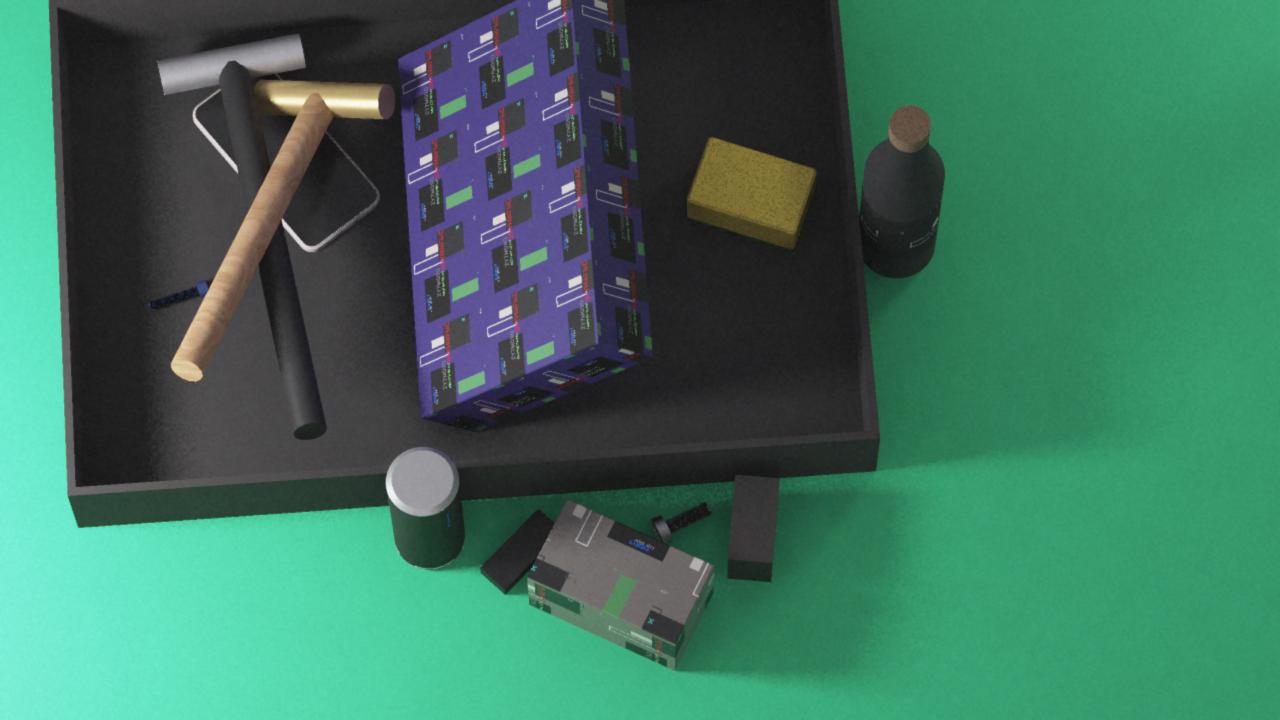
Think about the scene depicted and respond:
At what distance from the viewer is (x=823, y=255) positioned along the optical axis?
12.973 feet

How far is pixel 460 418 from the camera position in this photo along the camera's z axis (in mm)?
3873

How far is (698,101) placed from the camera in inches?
157.43

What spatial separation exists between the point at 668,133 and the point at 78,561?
56.0 centimetres

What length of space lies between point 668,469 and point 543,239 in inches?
7.85

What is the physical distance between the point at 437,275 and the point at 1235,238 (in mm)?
612

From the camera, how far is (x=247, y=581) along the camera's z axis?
152.28 inches

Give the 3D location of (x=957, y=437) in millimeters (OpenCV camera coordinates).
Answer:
(239, 58, 3906)

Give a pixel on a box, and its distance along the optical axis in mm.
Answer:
(523, 209), 3831 mm

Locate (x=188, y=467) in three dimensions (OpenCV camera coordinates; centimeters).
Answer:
(-33.9, 8.1, 389.6)

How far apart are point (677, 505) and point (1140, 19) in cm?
53.7

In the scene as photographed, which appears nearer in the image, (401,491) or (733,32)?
(401,491)

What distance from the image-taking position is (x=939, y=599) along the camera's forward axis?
12.670 ft

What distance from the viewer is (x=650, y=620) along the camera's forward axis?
3.785m

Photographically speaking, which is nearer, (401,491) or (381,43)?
(401,491)

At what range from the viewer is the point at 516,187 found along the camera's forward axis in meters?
3.841

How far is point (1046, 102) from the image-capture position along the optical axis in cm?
400.1
